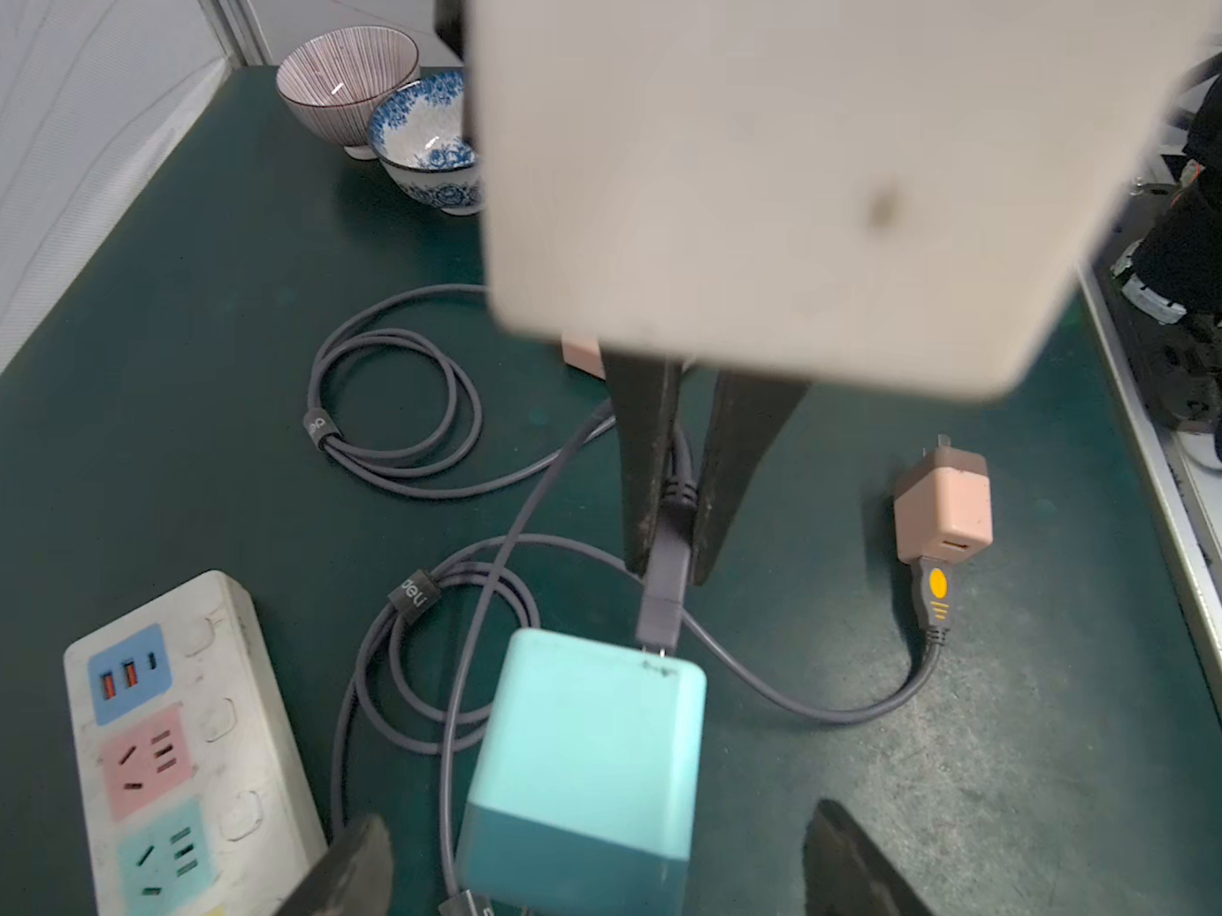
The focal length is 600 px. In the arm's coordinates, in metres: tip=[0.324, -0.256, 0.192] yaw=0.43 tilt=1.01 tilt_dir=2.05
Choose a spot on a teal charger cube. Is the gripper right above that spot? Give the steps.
Teal charger cube: pixel (581, 797)
Going straight down, the gripper lands at: (578, 850)
Error right in the image ≈ 0.000 m
Error up in the image ≈ 0.008 m
Image right, in the arm's axes = (cos(yaw), sin(yaw)) = (cos(0.43), sin(0.43)) = (0.909, 0.417)
Image up, in the arm's axes = (-sin(yaw), cos(yaw)) = (-0.417, 0.909)
Move = error right × image right + error up × image up = 0.000 × (0.909, 0.417) + 0.008 × (-0.417, 0.909) = (-0.003, 0.007) m
New position = tip + move = (0.324, -0.256) + (-0.003, 0.007) = (0.321, -0.249) m
Length of the move = √((-0.003)² + 0.007²) = 0.008 m
Lined up (within 0.02 m)? 0.008 < 0.02, so yes
